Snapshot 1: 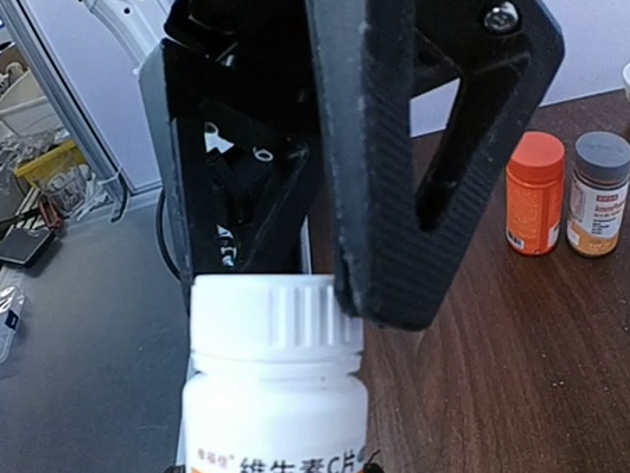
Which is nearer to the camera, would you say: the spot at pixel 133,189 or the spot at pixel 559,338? spot at pixel 559,338
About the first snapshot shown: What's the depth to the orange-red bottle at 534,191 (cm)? 37.4
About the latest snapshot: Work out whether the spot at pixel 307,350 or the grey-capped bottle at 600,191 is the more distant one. grey-capped bottle at 600,191
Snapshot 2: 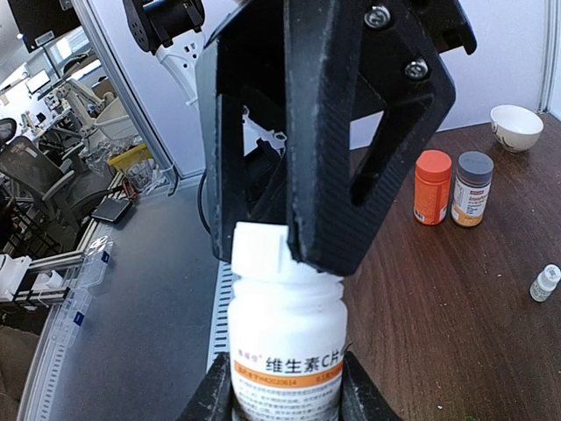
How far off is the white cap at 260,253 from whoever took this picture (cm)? 6.6
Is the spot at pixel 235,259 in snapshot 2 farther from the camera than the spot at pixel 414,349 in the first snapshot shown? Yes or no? no
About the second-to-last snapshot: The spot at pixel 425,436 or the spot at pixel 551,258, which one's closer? spot at pixel 425,436
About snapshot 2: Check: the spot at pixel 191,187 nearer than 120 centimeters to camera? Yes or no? yes
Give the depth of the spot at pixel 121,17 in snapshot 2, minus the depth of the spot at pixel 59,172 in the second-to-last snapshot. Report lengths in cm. -31.0
